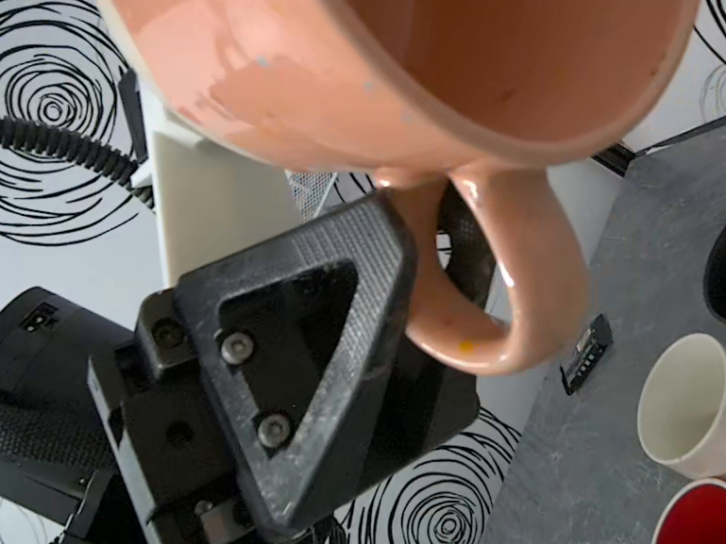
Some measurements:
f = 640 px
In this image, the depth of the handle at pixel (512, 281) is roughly 4 inches.
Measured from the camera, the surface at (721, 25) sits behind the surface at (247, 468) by 16 inches.
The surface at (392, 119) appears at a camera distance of 3 inches.
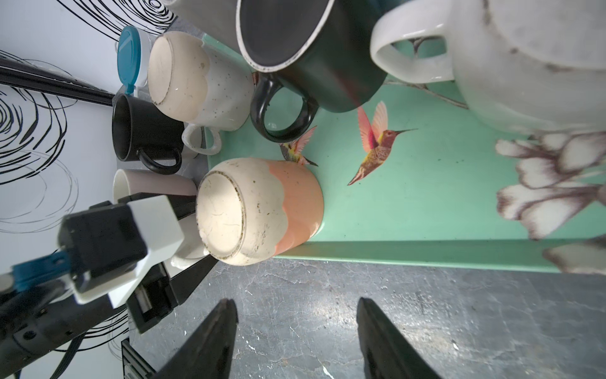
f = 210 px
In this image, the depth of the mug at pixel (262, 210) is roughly 6 inches.
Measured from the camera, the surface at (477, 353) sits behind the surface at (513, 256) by 1 inch.
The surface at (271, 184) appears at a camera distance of 7 inches.
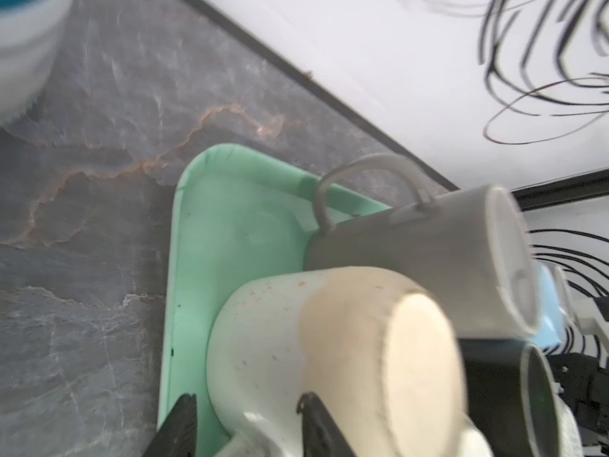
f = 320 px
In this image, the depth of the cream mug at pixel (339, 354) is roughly 5 inches.
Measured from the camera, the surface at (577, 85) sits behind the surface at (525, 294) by 8 inches.
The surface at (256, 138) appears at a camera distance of 9 inches.
